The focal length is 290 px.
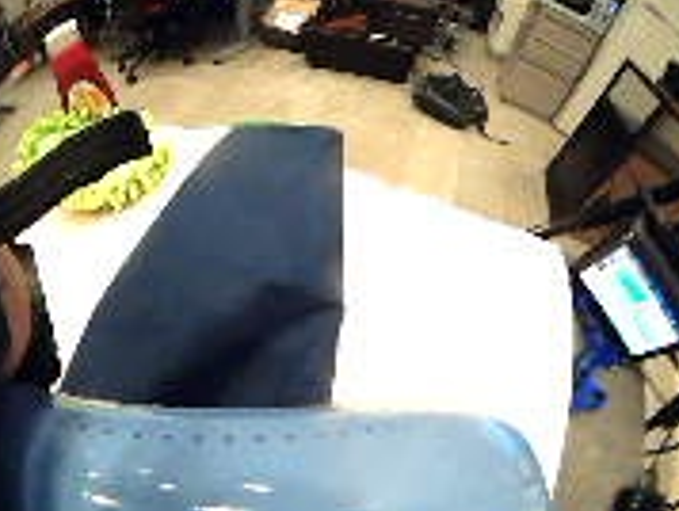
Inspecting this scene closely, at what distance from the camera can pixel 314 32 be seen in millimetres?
1294

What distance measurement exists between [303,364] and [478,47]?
2.87 m

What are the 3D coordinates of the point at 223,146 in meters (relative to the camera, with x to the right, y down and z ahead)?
(-0.102, -0.094, 0.235)

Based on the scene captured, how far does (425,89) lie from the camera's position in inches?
50.56

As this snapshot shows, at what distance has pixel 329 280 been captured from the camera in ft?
0.68

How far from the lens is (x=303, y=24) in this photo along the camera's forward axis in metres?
1.31

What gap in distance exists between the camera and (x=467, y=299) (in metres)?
0.24

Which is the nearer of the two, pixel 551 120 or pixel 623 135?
pixel 623 135

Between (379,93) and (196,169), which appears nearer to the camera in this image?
(196,169)

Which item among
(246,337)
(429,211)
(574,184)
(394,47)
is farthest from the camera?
(394,47)

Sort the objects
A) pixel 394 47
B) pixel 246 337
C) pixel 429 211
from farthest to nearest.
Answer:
pixel 394 47
pixel 429 211
pixel 246 337

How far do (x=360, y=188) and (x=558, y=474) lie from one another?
33.5 cm

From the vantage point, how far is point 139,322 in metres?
0.16

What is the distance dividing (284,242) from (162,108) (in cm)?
158.2

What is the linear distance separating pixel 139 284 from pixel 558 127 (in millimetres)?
2087

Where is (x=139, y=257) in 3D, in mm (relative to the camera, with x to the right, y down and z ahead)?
(-147, 0, 189)

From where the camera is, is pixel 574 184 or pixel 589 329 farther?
pixel 574 184

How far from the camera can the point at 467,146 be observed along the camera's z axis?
1195 millimetres

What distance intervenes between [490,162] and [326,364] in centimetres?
128.2

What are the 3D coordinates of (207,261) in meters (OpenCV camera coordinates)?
(-0.086, 0.003, 0.181)

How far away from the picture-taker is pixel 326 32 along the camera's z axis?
127.6 centimetres

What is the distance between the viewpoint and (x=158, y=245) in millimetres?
188

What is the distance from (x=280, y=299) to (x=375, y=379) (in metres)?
0.09
